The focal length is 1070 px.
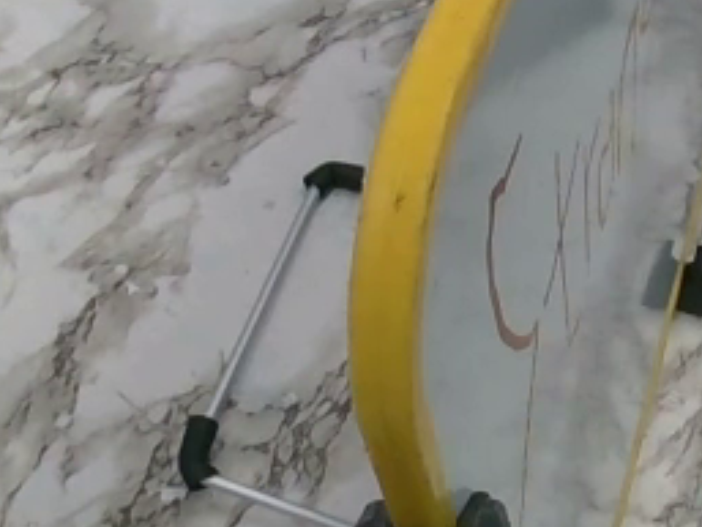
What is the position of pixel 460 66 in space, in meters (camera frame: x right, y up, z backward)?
(0.010, 0.018, -0.103)

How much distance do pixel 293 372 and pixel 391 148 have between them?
304 millimetres

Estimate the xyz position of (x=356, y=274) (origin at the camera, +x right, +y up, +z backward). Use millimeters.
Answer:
(1, -1, -99)

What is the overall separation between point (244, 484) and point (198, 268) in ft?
0.302

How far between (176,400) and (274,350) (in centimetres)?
4.0

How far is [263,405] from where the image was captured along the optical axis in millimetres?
390

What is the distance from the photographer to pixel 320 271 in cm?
42.5

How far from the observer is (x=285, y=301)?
1.365 ft

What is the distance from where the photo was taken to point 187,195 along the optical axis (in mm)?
443

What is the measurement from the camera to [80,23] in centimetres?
49.1

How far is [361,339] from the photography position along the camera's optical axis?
0.330 feet

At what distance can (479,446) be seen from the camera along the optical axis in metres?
0.139

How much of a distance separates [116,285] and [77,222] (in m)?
0.033

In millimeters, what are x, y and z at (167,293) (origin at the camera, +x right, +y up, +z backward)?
(-68, -12, -416)

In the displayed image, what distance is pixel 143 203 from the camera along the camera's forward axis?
439mm

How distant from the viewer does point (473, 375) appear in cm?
13.0

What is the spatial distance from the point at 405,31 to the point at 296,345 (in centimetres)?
17.8
